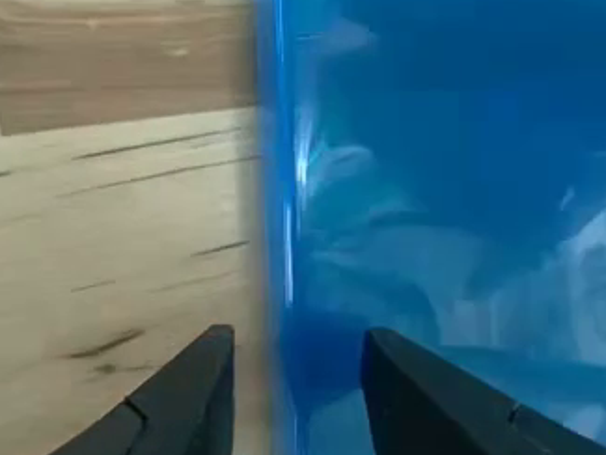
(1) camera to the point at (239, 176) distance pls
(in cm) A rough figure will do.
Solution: 11 centimeters
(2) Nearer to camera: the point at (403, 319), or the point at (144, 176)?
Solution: the point at (144, 176)
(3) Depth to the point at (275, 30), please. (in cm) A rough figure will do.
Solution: 11 centimeters
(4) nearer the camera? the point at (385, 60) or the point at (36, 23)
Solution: the point at (36, 23)
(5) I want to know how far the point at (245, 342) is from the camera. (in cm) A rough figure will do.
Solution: 11 centimeters
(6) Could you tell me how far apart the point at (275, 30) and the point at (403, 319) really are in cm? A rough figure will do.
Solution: 6 centimeters
